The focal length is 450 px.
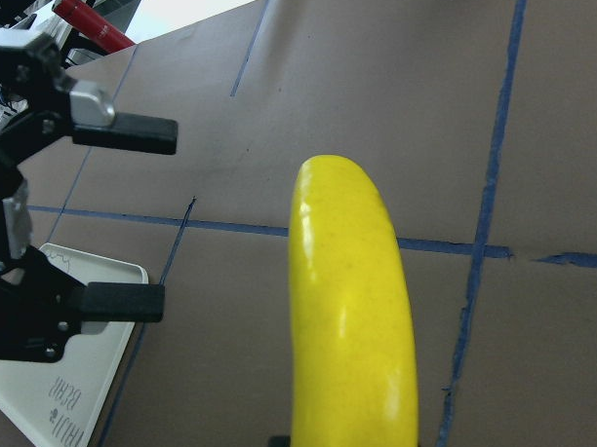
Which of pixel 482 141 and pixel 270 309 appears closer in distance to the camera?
pixel 482 141

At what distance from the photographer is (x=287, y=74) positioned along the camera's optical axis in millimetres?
613

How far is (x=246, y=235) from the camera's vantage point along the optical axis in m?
0.539

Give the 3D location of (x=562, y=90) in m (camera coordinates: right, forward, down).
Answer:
(0.221, 0.374, -0.112)

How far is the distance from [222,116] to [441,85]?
338 millimetres

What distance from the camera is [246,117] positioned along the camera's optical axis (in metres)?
0.633

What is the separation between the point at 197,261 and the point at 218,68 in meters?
0.339

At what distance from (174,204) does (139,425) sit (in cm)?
29.4

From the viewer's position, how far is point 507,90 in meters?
0.404

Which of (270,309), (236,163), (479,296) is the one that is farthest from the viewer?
(236,163)

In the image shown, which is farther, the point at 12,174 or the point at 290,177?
the point at 290,177

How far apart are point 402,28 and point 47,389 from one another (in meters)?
0.693

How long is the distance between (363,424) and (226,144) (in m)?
0.557

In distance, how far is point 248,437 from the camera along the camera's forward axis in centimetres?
42.9

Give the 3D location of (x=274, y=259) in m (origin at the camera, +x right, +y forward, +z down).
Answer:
(-0.026, 0.496, 0.040)

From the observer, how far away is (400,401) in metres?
0.119

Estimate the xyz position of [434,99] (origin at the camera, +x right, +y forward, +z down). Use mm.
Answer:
(136, 449, -124)

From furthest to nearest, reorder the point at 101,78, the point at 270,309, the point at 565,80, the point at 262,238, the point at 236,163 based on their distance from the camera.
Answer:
1. the point at 101,78
2. the point at 236,163
3. the point at 262,238
4. the point at 270,309
5. the point at 565,80

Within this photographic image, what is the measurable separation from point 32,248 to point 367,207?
18.6 centimetres

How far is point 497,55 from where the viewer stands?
0.424m

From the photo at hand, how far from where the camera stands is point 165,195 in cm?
68.0

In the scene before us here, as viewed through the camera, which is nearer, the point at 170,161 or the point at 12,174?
the point at 12,174

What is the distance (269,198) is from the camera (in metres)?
0.539
